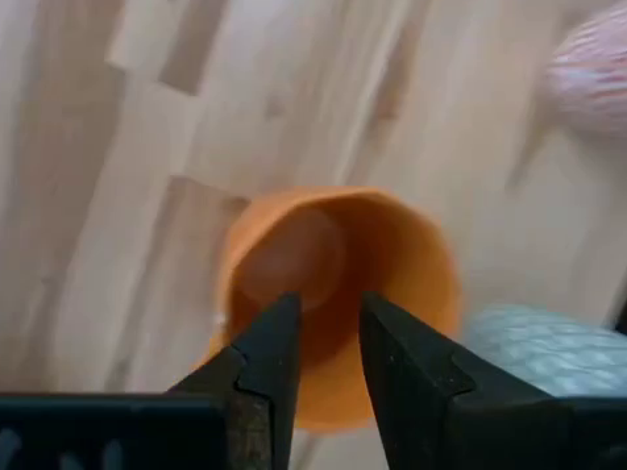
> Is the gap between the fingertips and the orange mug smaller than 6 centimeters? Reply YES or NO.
NO
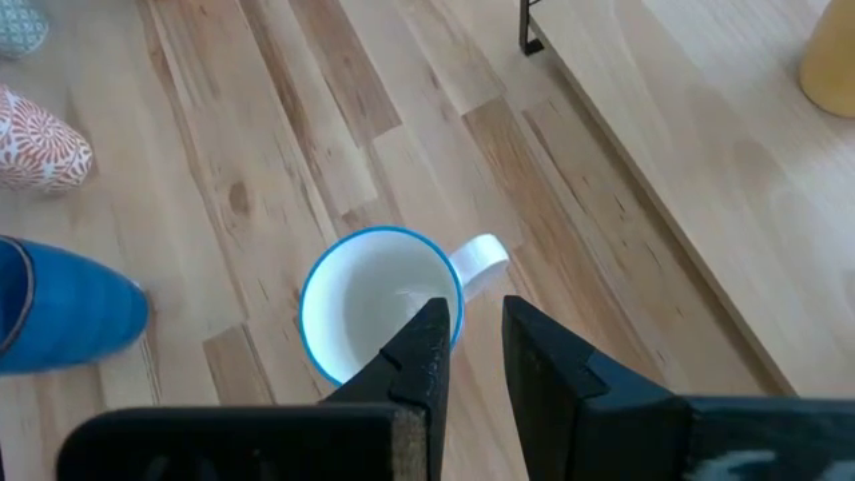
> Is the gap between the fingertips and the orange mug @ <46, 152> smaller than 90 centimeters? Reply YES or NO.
YES
